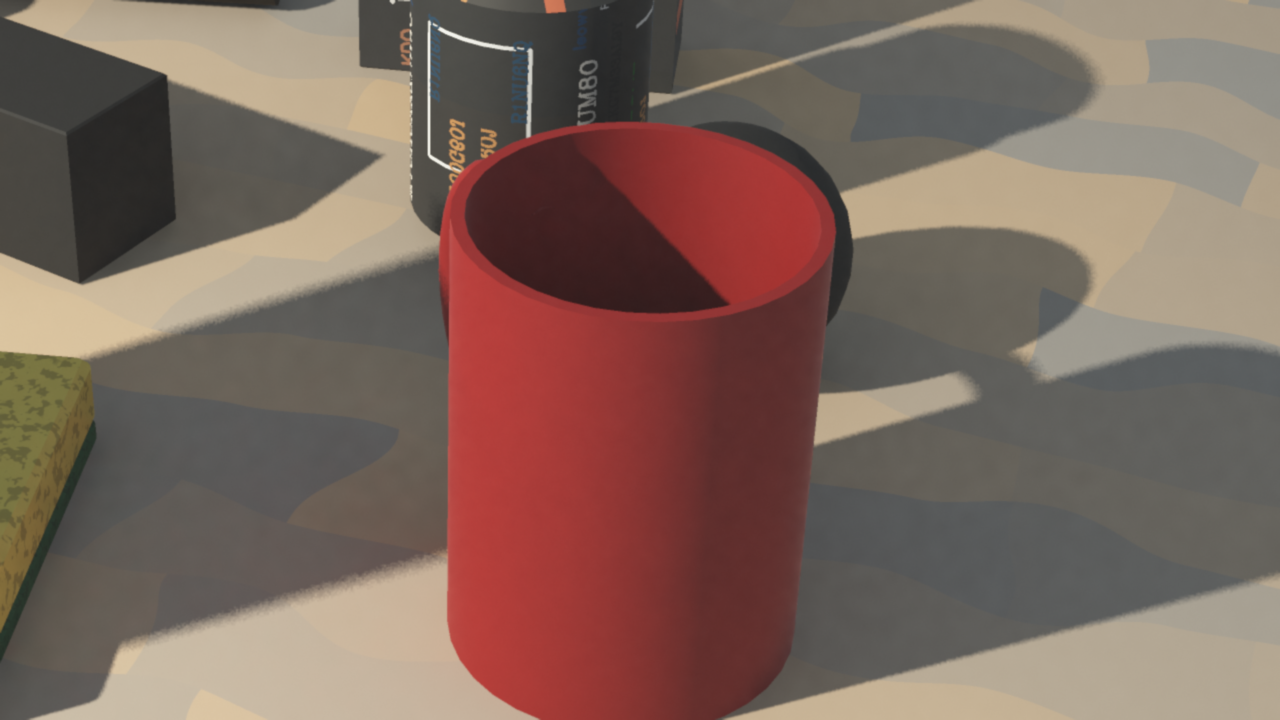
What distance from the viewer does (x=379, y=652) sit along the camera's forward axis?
597 mm

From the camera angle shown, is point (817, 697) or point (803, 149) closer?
point (817, 697)

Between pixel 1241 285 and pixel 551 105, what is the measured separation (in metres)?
0.205

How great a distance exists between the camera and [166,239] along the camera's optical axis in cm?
74.0

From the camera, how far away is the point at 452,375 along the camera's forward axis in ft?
1.840

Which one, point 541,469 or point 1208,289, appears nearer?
point 541,469

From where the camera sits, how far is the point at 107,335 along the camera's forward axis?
698 millimetres

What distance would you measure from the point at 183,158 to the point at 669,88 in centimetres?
15.4

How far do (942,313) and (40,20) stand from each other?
0.317 m

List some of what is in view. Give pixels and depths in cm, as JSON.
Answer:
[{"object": "mug", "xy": [630, 421], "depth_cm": 53.1}]

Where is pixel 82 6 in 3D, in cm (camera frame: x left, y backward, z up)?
(18.2, -85.5, 11.5)

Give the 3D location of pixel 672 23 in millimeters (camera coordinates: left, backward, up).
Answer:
(-10, -810, 104)

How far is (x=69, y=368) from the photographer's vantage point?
64.2cm

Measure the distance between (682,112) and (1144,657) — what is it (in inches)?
10.76

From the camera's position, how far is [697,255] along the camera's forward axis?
597mm

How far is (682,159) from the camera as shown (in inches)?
23.01

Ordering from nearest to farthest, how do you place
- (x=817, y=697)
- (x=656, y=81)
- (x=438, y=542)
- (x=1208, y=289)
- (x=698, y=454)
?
(x=698, y=454)
(x=817, y=697)
(x=438, y=542)
(x=1208, y=289)
(x=656, y=81)

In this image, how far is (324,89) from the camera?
81.7 cm
